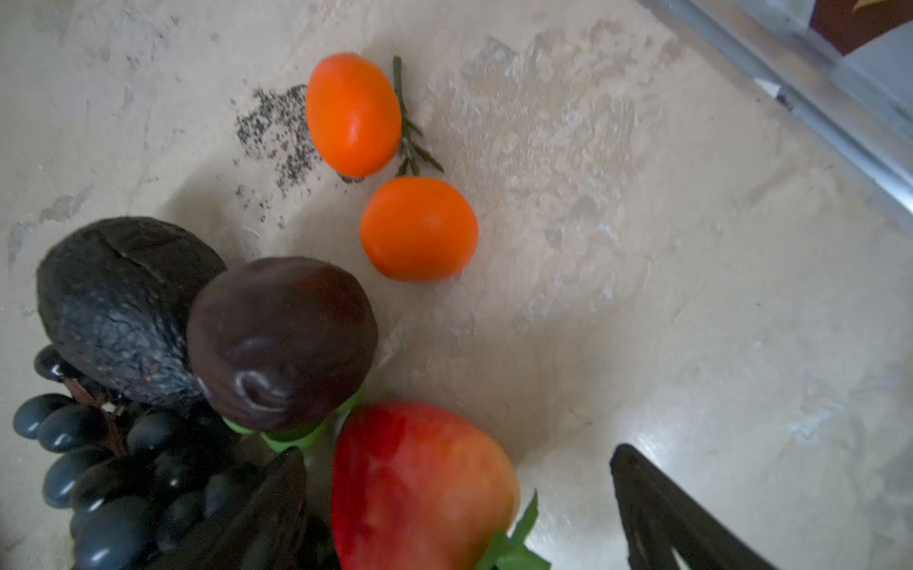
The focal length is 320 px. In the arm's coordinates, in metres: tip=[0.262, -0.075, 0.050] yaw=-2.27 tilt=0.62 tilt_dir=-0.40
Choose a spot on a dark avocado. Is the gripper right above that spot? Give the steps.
Dark avocado: pixel (125, 274)
Going straight down, the gripper lands at: (456, 466)
Offset right in the image ~ -0.117 m
Offset up in the image ~ 0.056 m
Image right, in the arm's axes = (cos(yaw), sin(yaw)) = (cos(-2.27), sin(-2.27)) = (-0.644, -0.765)
Image up, in the arm's axes = (-sin(yaw), cos(yaw)) = (0.765, -0.644)
Move = offset right * image right + offset up * image up = -0.117 * (-0.644, -0.765) + 0.056 * (0.765, -0.644) = (0.118, 0.053) m
Target = tip + move = (0.262, -0.075) + (0.118, 0.053) = (0.380, -0.022) m
Distance to move = sqrt(0.118**2 + 0.053**2) = 0.129 m
Lined up (within 0.02 m)? 0.129 >= 0.02, so no
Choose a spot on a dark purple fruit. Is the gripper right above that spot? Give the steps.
Dark purple fruit: pixel (74, 426)
Going straight down, the gripper lands at: (456, 466)
Offset right in the image ~ -0.160 m
Offset up in the image ~ 0.000 m
Image right, in the arm's axes = (cos(yaw), sin(yaw)) = (cos(-2.27), sin(-2.27)) = (-0.644, -0.765)
Image up, in the arm's axes = (-sin(yaw), cos(yaw)) = (0.765, -0.644)
Move = offset right * image right + offset up * image up = -0.160 * (-0.644, -0.765) + 0.000 * (0.765, -0.644) = (0.103, 0.122) m
Target = tip + move = (0.262, -0.075) + (0.103, 0.122) = (0.365, 0.047) m
Distance to move = sqrt(0.103**2 + 0.122**2) = 0.160 m
Lined up (within 0.02 m)? 0.160 >= 0.02, so no
